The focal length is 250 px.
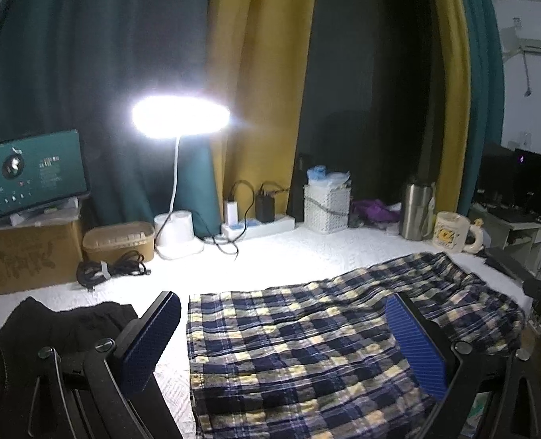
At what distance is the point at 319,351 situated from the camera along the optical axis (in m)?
0.260

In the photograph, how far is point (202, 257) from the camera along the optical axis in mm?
498

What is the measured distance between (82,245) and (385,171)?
0.951 m

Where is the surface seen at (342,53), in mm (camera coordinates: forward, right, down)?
(630, 223, -536)

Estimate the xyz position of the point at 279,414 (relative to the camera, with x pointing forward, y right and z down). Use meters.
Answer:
(0.162, 0.005, 0.169)

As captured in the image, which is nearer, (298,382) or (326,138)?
(298,382)

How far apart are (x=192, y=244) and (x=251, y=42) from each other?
49.1 cm

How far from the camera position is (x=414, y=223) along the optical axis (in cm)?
55.0

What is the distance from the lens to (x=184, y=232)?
1.734 feet

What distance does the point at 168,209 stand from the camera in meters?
0.534

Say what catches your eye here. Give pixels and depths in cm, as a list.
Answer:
- lamp (180, 114): 35.4 cm

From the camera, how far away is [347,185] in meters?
0.614

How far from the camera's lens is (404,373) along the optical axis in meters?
0.182

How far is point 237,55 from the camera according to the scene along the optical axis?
434 mm

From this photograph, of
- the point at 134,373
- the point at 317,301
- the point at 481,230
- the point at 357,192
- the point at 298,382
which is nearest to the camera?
the point at 134,373

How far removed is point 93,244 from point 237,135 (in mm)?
403

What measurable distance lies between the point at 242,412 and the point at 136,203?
48.2 centimetres

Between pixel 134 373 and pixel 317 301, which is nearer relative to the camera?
pixel 134 373
